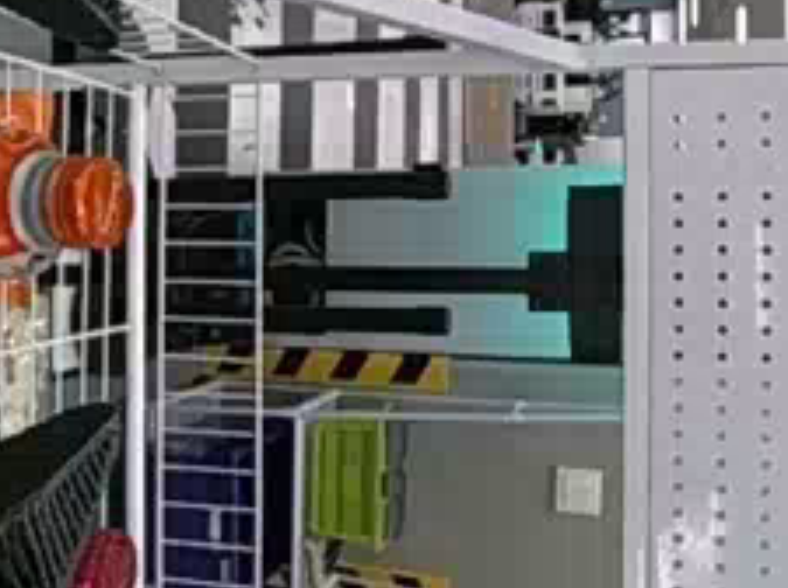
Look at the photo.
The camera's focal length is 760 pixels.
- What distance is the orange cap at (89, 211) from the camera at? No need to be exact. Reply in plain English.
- The distance from the camera to the orange cap at (89, 211) is 12 in.
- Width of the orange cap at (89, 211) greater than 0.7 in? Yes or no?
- Yes.
